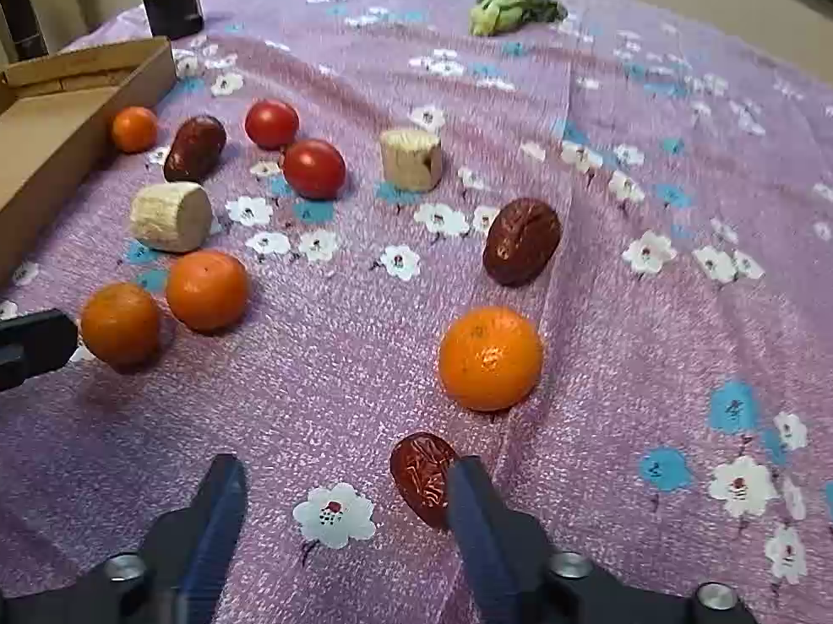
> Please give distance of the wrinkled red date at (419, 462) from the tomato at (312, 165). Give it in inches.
6.1
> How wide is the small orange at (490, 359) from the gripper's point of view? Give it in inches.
1.4
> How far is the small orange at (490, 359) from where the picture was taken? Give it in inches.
6.5
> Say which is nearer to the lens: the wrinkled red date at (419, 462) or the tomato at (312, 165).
wrinkled red date
